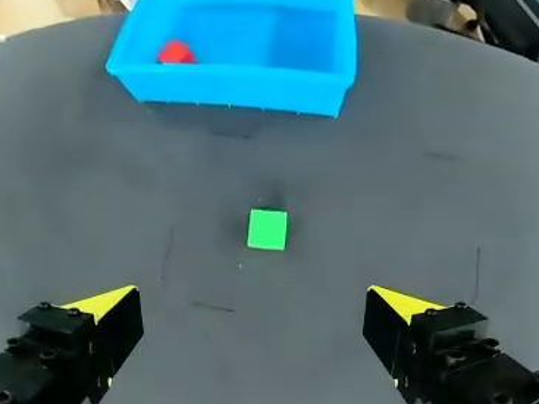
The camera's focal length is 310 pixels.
Question: Jaw opening for the green cube in centimetres? Use a full sentence.
Answer: A gripper closing on the green cube needs an opening of about 3.2 centimetres.

Question: Please tell me the depth of the green cube as seen from the camera. (Unit: centimetres) Use a full sentence.
Answer: The green cube appears at a camera distance of 24.0 centimetres.

